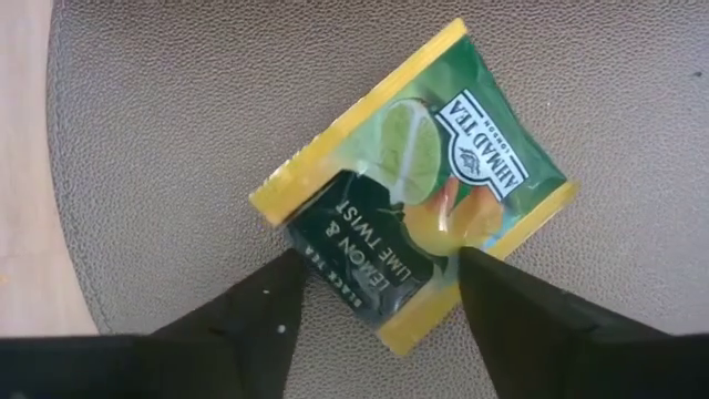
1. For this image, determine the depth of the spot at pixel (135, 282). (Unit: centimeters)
10.7 centimeters
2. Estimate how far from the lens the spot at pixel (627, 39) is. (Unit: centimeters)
10.9 centimeters
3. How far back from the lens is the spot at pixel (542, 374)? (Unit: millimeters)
68 millimeters
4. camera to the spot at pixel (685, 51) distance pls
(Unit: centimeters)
10.9 centimeters
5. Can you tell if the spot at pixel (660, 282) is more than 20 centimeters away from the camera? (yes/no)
no
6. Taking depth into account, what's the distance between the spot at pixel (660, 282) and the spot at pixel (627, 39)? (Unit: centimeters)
7.4 centimeters
